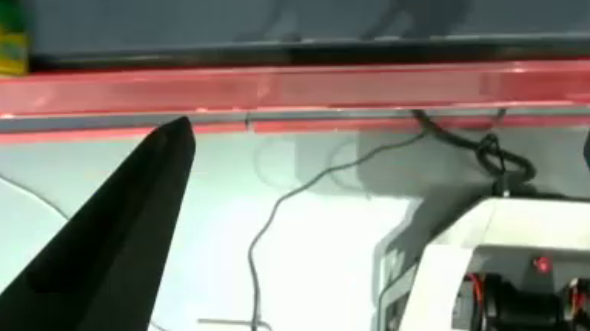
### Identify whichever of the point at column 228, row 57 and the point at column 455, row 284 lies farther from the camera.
point at column 455, row 284

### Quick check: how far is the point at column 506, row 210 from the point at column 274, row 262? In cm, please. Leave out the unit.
53.5

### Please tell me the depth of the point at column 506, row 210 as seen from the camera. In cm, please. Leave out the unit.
85.5

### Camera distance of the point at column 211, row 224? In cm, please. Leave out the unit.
116.2

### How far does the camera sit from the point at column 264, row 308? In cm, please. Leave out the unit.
120.0

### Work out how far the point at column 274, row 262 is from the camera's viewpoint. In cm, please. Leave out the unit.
116.4

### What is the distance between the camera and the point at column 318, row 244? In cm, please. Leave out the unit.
113.7

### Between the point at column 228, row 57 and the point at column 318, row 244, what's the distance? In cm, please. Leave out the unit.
93.0

